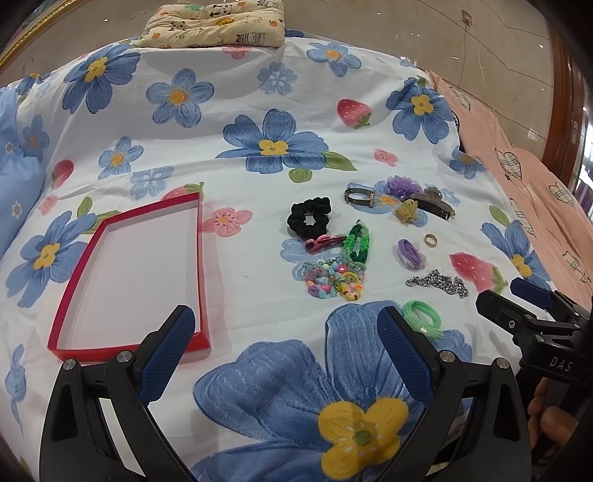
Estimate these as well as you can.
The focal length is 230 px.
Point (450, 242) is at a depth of 0.307 metres.
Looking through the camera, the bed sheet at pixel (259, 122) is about 0.551 metres away.
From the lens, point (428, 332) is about 0.169 metres away.
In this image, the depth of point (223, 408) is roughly 0.127 metres.
